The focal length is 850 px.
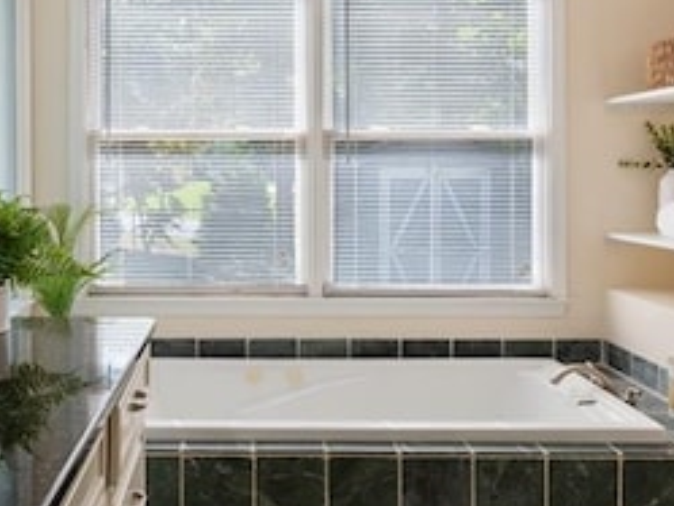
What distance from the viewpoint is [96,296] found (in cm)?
346

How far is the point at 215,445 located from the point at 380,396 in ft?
3.83

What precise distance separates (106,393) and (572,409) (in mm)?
2094

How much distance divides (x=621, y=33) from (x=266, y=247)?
168 centimetres

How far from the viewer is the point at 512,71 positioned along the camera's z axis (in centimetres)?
357

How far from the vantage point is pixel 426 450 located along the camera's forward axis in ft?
8.30

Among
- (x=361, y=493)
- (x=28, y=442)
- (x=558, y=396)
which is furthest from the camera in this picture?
(x=558, y=396)

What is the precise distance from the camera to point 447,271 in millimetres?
3638

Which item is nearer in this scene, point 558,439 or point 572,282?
point 558,439

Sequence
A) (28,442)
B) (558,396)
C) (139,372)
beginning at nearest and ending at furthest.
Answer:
(28,442)
(139,372)
(558,396)

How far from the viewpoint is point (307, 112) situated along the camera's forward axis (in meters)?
3.48

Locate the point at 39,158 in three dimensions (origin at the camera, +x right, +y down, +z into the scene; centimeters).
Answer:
(-124, -39, 337)

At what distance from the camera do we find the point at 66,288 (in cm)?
268

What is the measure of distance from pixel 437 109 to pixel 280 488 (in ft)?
5.79

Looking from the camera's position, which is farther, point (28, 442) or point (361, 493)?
point (361, 493)

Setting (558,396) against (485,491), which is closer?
(485,491)

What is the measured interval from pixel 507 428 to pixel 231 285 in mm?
1361

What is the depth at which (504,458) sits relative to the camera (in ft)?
8.33

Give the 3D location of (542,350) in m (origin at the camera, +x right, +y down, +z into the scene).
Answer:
(0.80, 0.37, 3.61)

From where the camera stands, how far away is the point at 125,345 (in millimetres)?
1839

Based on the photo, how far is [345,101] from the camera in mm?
3508

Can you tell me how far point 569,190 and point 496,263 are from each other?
0.41 meters

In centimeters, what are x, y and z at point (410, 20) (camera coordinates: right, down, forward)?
(29, -97, 350)
